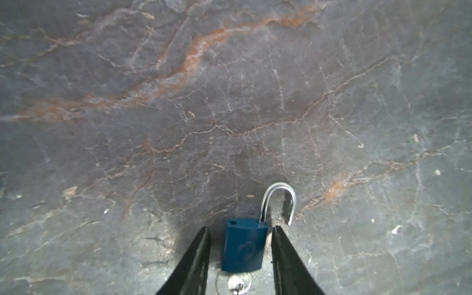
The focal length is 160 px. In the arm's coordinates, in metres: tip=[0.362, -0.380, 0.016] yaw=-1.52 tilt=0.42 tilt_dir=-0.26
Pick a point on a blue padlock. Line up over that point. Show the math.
Blue padlock: pixel (242, 246)
Going straight down, the gripper lands at: (237, 237)
Gap right in the picture ~ 0.003 m
Gap up in the picture ~ -0.001 m
Picture right, in the arm's axes = (cos(yaw), sin(yaw)) = (cos(-1.52), sin(-1.52)) = (0.051, -0.999)
Picture up, in the arm's axes = (-sin(yaw), cos(yaw)) = (0.999, 0.051)
Move = gap right * picture right + gap up * picture up = 0.003 * (0.051, -0.999) + (-0.001) * (0.999, 0.051) = (-0.001, -0.003) m
New position = tip + move = (0.362, -0.380) + (-0.001, -0.003) = (0.361, -0.383) m
Distance to move = sqrt((-0.001)**2 + (-0.003)**2) = 0.003 m
Lined up to begin with (within 0.02 m)? 0.003 < 0.02, so yes
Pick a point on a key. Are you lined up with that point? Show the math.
Key: pixel (236, 284)
Going straight down, the gripper lands at: (237, 237)
Gap right in the picture ~ 0.000 m
Gap up in the picture ~ -0.032 m
Picture right, in the arm's axes = (cos(yaw), sin(yaw)) = (cos(-1.52), sin(-1.52)) = (0.051, -0.999)
Picture up, in the arm's axes = (-sin(yaw), cos(yaw)) = (0.999, 0.051)
Move = gap right * picture right + gap up * picture up = 0.000 * (0.051, -0.999) + (-0.032) * (0.999, 0.051) = (-0.032, -0.002) m
New position = tip + move = (0.362, -0.380) + (-0.032, -0.002) = (0.330, -0.382) m
Distance to move = sqrt((-0.032)**2 + (-0.002)**2) = 0.032 m
Lined up (within 0.02 m)? 0.032 >= 0.02, so no
